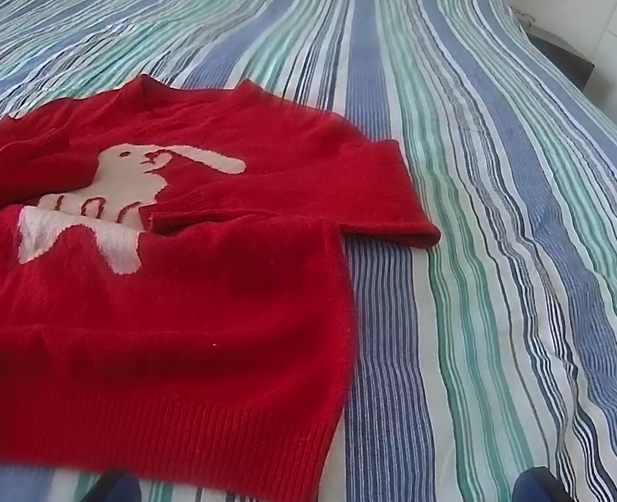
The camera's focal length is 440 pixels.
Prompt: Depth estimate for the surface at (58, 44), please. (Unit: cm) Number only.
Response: 64

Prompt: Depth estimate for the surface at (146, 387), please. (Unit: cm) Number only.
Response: 22

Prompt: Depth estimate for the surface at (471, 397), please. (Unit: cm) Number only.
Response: 25

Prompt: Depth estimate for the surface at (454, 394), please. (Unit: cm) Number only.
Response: 25

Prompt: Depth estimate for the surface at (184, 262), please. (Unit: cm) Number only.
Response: 27

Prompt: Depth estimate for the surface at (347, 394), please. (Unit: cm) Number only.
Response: 24

